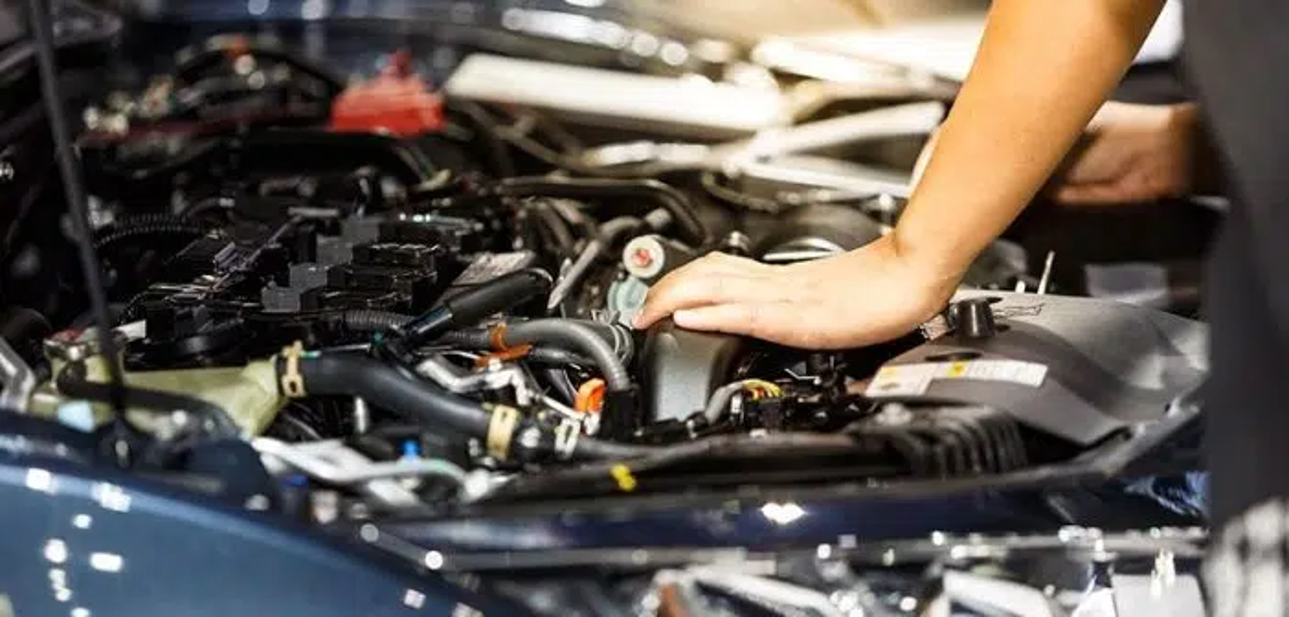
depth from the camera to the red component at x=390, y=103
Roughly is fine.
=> Approximately 238 centimeters.
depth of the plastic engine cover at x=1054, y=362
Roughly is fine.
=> Approximately 169 centimeters.
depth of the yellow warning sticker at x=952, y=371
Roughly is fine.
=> Approximately 169 centimeters.
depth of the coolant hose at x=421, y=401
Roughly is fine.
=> Approximately 165 centimeters.
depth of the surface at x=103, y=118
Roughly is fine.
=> Approximately 238 centimeters.
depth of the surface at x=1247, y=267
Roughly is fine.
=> Approximately 142 centimeters.
